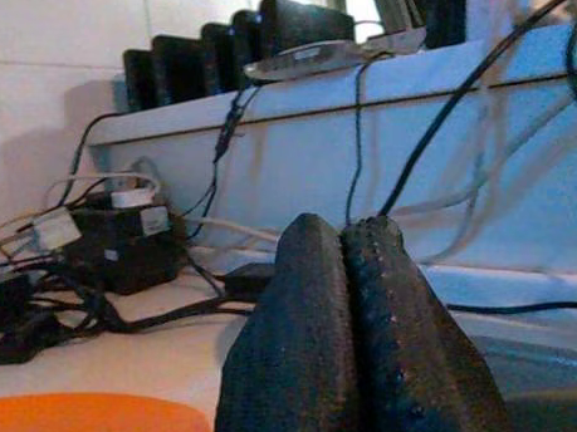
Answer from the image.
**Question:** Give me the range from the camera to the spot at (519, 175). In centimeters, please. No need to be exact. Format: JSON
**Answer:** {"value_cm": 41}

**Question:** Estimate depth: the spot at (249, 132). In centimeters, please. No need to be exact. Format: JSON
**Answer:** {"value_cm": 60}

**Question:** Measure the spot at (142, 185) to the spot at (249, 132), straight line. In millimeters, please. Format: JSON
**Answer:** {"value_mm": 239}

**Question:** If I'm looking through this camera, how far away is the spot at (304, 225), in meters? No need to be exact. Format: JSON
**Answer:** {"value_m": 0.09}

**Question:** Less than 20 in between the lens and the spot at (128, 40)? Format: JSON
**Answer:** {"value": false}

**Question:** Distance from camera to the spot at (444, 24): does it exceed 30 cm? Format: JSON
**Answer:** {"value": true}

